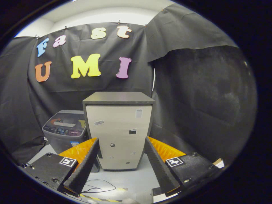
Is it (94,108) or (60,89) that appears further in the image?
(60,89)

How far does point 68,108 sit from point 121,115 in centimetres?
77.9

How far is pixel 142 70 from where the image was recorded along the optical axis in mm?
837

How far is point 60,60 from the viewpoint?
1.889ft

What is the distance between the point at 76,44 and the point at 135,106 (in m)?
0.943

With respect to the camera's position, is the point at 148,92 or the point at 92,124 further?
the point at 148,92

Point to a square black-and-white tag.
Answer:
[68, 161]

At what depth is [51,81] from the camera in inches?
23.76

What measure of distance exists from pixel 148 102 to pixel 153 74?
0.664 m

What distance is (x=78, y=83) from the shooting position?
71.1 centimetres

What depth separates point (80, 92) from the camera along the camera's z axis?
0.740 meters

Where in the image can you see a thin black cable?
(102, 185)

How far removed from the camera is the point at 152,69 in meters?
0.850

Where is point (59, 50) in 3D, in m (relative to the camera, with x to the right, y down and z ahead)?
(-0.774, -0.641, 0.529)

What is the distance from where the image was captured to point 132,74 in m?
0.841

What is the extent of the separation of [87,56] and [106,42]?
0.831 feet

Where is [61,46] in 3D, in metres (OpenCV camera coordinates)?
(-0.758, -0.701, 0.518)

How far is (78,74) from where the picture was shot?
686 millimetres
